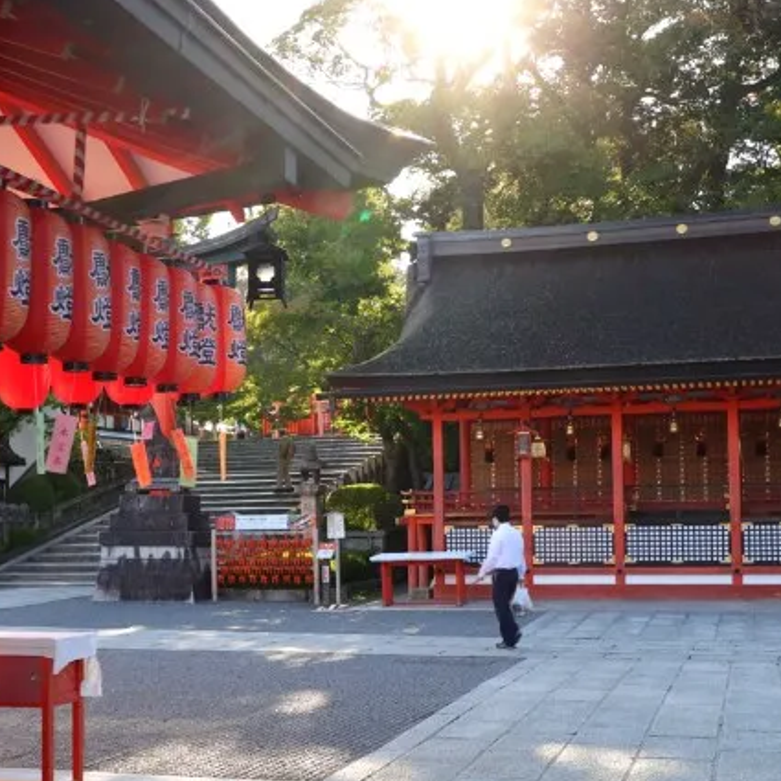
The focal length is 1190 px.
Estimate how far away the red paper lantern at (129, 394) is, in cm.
756.6
